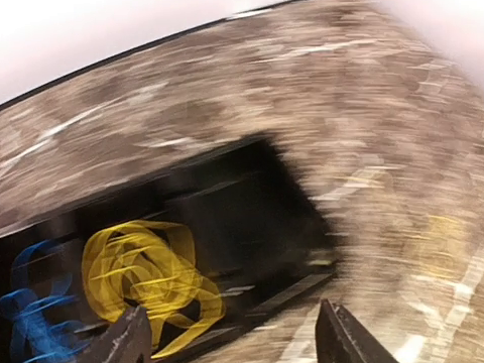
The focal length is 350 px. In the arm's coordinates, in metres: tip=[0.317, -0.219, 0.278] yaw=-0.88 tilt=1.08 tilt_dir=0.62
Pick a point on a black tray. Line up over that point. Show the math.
Black tray: at (262, 239)
Where the gripper would land: (199, 353)
Gap right in the image: about 0.069 m
Gap up in the image: about 0.131 m
Image right, in the arm's axes = (cos(yaw), sin(yaw)) = (cos(-0.88), sin(-0.88)) = (0.637, -0.771)
Image up, in the arm's axes = (-sin(yaw), cos(yaw)) = (0.771, 0.637)
Move = gap right * image right + gap up * image up = 0.069 * (0.637, -0.771) + 0.131 * (0.771, 0.637) = (0.145, 0.030) m
New position = tip + move = (0.317, -0.219) + (0.145, 0.030) = (0.462, -0.189) m
Length of the move = sqrt(0.145^2 + 0.030^2) = 0.148 m
Already lined up (within 0.02 m)? 0.148 >= 0.02, so no
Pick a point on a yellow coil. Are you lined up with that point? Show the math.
Yellow coil: at (130, 263)
Where the gripper would land: (199, 353)
Gap right in the image: about -0.072 m
Gap up in the image: about 0.087 m
Image right, in the arm's axes = (cos(yaw), sin(yaw)) = (cos(-0.88), sin(-0.88)) = (0.637, -0.771)
Image up, in the arm's axes = (-sin(yaw), cos(yaw)) = (0.771, 0.637)
Move = gap right * image right + gap up * image up = -0.072 * (0.637, -0.771) + 0.087 * (0.771, 0.637) = (0.021, 0.111) m
New position = tip + move = (0.317, -0.219) + (0.021, 0.111) = (0.338, -0.108) m
Length of the move = sqrt(0.021^2 + 0.111^2) = 0.113 m
Lined up (within 0.02 m)? 0.113 >= 0.02, so no
